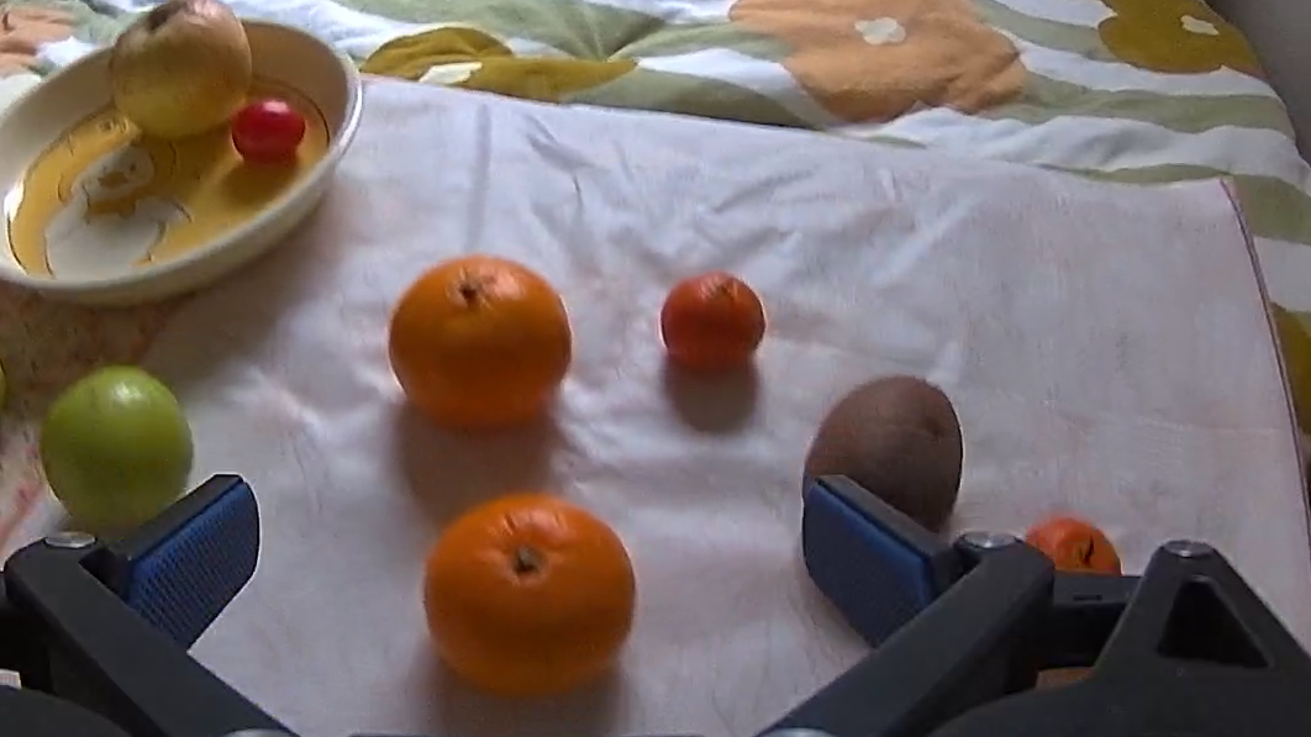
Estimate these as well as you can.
Suppose the picture is mirrored left-to-right. Is the large orange @ (528, 594) then to the left or right of the kiwi? right
If the image is covered over from the top downward, is the small tangerine @ (714, 320) hidden before the kiwi? yes
Does a push to the right in the image carry the kiwi toward or away from the large orange @ (528, 594)? away from
Suppose the picture is drawn on a screen starting at its bottom row. Which shows up first, the kiwi or the large orange @ (528, 594)? the large orange
